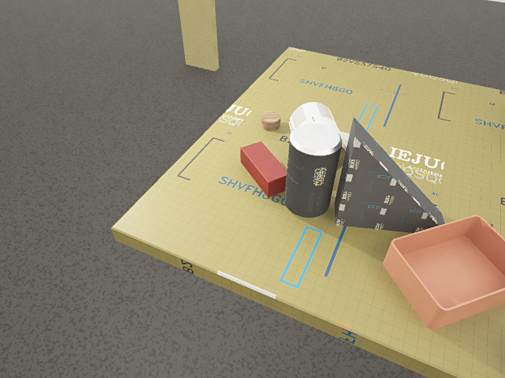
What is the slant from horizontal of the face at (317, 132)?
0°
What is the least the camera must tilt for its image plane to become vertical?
44°
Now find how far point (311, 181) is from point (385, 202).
10.0cm
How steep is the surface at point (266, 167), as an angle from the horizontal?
0°
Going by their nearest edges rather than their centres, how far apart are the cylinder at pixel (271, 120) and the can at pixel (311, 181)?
15.3cm
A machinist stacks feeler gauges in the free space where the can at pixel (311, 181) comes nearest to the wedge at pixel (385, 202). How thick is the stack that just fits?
0.8cm
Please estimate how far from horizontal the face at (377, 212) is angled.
90°
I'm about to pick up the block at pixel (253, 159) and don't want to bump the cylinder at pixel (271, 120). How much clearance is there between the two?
7.3cm
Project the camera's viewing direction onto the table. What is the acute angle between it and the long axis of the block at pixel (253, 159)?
28°
